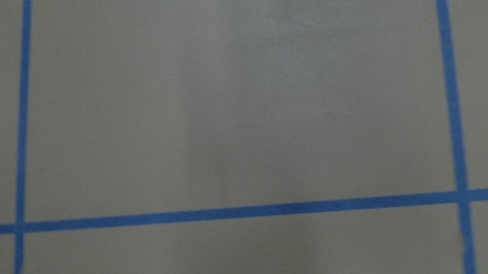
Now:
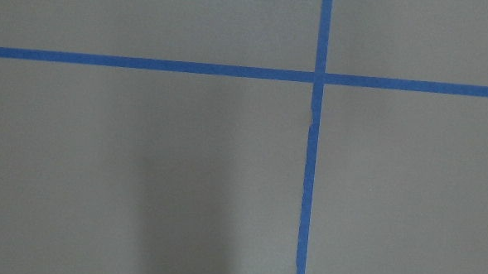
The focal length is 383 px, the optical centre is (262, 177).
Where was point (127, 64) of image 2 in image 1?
[243, 214]
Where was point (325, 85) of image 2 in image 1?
[472, 203]
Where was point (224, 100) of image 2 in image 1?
[356, 237]
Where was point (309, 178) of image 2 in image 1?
out of view
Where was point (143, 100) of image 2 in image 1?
[266, 250]
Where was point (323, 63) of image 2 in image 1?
[463, 179]
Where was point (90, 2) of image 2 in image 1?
[196, 156]
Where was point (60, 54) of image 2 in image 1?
[171, 214]
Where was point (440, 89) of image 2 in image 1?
out of view
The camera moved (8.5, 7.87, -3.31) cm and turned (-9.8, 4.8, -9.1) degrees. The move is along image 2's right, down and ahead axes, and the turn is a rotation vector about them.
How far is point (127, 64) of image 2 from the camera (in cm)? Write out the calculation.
In image 1: (243, 214)
Lens distortion: small
Corrected for the turn = (243, 214) rotated by (9.8, -4.8, 9.1) degrees = (210, 143)
Parallax in x = 210 − 127 = 83 px
Pixels from centre = 210 − 262 = -52 px
Depth = (focal length × move right − pixels from centre × move ahead) ÷ parallax = (383 × 8.5 − (-52) × (-3.31)) ÷ 83 = (3255.5 − 172.12) ÷ 83 = 3083.38 ÷ 83 = 37.1 cm
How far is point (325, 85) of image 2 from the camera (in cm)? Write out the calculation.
In image 1: (472, 203)
Lens distortion: small
Corrected for the turn = (472, 203) rotated by (9.8, -4.8, 9.1) degrees = (430, 167)
Parallax in x = 430 − 325 = 105 px
Pixels from centre = 430 − 262 = 168 px
Depth = (focal length × move right − pixels from centre × move ahead) ÷ parallax = (383 × 8.5 − 168 × (-3.31)) ÷ 105 = (3255.5 − (-556.08)) ÷ 105 = 3811.58 ÷ 105 = 36.3 cm
